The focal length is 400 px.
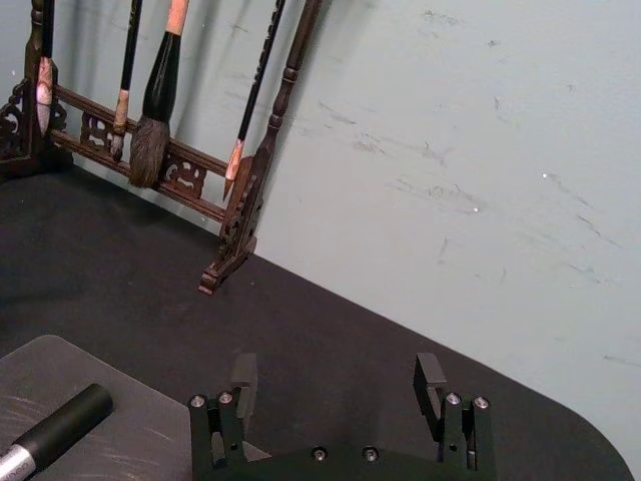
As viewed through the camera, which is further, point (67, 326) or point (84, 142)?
point (84, 142)

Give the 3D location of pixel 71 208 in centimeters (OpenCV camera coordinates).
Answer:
(-25.4, -3.3, 40.4)

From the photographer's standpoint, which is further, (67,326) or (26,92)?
(26,92)

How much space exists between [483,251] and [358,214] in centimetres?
12.5

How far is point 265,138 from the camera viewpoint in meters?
0.34

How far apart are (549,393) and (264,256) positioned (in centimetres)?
33.5

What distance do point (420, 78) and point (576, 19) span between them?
0.391ft

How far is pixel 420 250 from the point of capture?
395mm

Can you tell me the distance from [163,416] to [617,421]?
1.410 feet

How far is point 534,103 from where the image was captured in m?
0.32

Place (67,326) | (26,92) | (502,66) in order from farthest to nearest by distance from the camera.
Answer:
(26,92) → (502,66) → (67,326)

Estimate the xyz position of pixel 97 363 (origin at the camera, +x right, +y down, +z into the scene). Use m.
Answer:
(-0.149, 0.083, 0.264)

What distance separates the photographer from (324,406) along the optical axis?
0.981ft

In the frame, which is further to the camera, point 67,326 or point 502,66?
point 502,66

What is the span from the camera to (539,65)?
1.027 ft

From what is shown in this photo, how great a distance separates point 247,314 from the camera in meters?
0.36

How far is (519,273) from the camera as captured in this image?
37.4cm

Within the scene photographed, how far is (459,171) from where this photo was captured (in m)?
0.36

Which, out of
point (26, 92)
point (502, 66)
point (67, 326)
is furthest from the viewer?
point (26, 92)

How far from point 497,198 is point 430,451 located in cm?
22.1

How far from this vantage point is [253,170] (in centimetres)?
35.4

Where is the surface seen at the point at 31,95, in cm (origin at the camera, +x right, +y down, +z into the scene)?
(-28.0, -14.2, 38.2)

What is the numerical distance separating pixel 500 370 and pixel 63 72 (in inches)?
23.12
